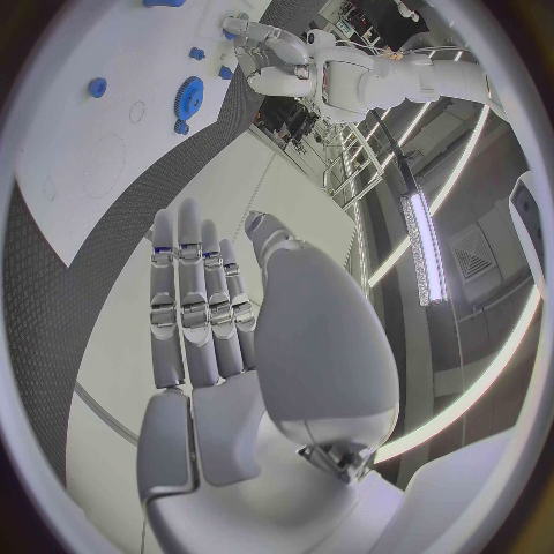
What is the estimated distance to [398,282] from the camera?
6.199ft

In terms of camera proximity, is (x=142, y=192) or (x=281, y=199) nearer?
(x=142, y=192)

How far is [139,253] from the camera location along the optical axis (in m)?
0.785

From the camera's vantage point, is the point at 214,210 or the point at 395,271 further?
the point at 395,271

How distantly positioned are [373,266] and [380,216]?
0.769 m

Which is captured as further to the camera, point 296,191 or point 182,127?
point 296,191

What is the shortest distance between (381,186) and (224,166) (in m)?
2.866

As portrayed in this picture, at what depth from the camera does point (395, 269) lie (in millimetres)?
1979

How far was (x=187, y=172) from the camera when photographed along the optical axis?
363 millimetres

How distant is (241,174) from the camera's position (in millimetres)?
1174

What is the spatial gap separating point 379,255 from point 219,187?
245.1 centimetres

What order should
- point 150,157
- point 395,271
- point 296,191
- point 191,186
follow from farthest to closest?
point 395,271 > point 296,191 > point 191,186 > point 150,157

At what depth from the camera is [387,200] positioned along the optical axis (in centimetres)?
222.9

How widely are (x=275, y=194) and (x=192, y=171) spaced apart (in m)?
0.983

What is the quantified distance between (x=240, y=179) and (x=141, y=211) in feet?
3.572

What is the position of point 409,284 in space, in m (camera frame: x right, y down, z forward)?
(1.951, 0.084, 1.714)

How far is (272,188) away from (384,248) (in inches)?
80.47

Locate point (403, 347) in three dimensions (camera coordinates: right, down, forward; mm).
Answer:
(1756, 760, 1568)

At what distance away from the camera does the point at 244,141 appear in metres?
1.114

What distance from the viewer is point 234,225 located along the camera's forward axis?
124.6 centimetres

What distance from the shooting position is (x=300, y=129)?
159.4cm

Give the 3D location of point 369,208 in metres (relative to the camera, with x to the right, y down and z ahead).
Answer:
(1.886, -1.063, 2.553)

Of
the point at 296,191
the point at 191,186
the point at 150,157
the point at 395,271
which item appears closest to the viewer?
the point at 150,157
